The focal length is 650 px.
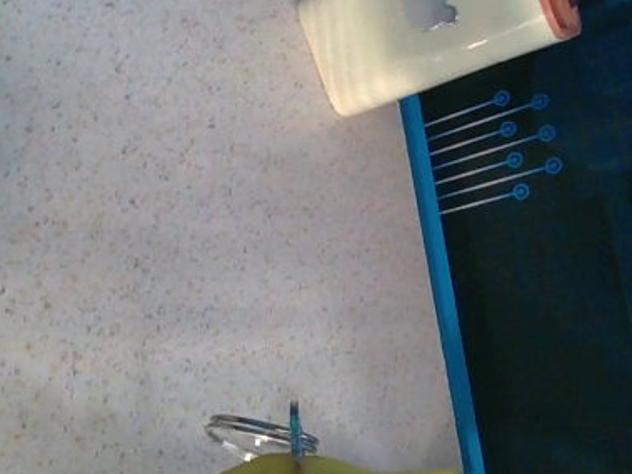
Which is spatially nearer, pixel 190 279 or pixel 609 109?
pixel 190 279

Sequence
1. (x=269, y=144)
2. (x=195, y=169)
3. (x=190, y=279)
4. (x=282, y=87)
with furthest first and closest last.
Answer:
(x=282, y=87), (x=269, y=144), (x=195, y=169), (x=190, y=279)

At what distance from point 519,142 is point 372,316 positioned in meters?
0.29

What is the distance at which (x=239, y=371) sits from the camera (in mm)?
422

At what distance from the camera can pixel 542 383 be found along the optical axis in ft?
2.26

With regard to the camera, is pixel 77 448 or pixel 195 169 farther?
pixel 195 169

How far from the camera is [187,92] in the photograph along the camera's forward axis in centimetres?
44.7

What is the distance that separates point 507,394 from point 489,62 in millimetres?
360

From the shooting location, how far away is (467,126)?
0.77m

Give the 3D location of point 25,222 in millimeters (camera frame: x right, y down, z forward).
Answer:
(-147, -7, 321)

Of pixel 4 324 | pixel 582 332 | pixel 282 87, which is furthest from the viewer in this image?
pixel 582 332

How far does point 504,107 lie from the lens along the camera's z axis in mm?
744

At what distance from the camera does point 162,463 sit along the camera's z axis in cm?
35.4

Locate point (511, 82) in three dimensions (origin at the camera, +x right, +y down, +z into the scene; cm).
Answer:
(21.8, -17.3, 74.2)

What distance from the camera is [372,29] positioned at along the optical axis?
565mm

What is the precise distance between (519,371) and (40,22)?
572 mm

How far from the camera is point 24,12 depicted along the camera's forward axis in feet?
1.15

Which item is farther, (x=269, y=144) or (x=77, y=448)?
(x=269, y=144)

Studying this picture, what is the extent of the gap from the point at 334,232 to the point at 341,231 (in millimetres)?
13

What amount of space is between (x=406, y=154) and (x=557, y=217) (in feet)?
0.57

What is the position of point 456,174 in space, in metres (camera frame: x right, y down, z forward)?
(0.163, -0.073, 0.770)

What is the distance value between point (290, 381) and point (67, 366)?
18.2cm

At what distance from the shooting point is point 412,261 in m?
0.67
